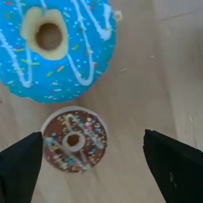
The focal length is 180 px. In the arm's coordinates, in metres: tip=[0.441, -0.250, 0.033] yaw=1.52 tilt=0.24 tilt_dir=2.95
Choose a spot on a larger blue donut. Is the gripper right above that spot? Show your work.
Larger blue donut: at (48, 47)
Spot straight below the gripper: (88, 126)
Gap right in the picture: about -0.027 m
Gap up in the picture: about 0.054 m
Picture right, in the arm's axes = (cos(yaw), sin(yaw)) = (cos(1.52), sin(1.52)) = (0.051, 0.999)
Picture up, in the arm's axes = (-sin(yaw), cos(yaw)) = (-0.999, 0.051)
Move = gap right * picture right + gap up * picture up = -0.027 * (0.051, 0.999) + 0.054 * (-0.999, 0.051) = (-0.055, -0.024) m
Target = tip + move = (0.441, -0.250) + (-0.055, -0.024) = (0.386, -0.274) m
Length of the move = sqrt((-0.055)^2 + (-0.024)^2) = 0.060 m
Lined up (within 0.02 m)? 0.060 >= 0.02, so no
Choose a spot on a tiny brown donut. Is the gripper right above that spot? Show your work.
Tiny brown donut: at (74, 140)
Spot straight below the gripper: (88, 126)
Gap right in the picture: about -0.009 m
Gap up in the picture: about -0.010 m
Picture right, in the arm's axes = (cos(yaw), sin(yaw)) = (cos(1.52), sin(1.52)) = (0.051, 0.999)
Picture up, in the arm's axes = (-sin(yaw), cos(yaw)) = (-0.999, 0.051)
Move = gap right * picture right + gap up * picture up = -0.009 * (0.051, 0.999) + (-0.010) * (-0.999, 0.051) = (0.010, -0.010) m
Target = tip + move = (0.441, -0.250) + (0.010, -0.010) = (0.451, -0.260) m
Length of the move = sqrt(0.010^2 + (-0.010)^2) = 0.014 m
Lined up (within 0.02 m)? 0.014 < 0.02, so yes
